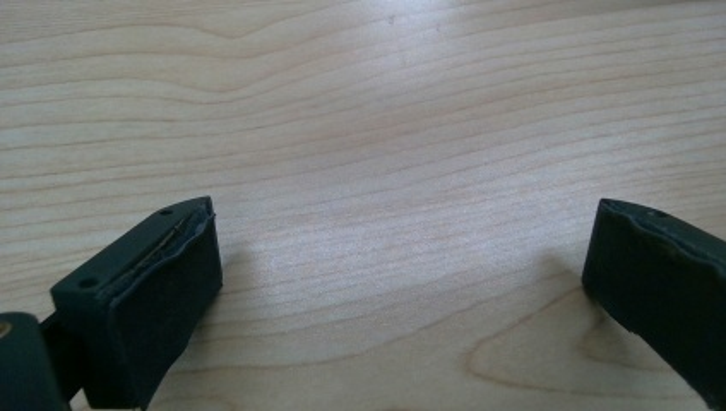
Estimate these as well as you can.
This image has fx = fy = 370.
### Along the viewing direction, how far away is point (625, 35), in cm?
~13.2 cm.

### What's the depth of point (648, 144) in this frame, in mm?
~114 mm.

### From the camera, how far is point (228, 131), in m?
~0.116 m.

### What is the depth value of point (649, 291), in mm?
~69 mm.

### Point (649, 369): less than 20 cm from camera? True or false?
True.

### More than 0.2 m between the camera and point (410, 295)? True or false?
False.

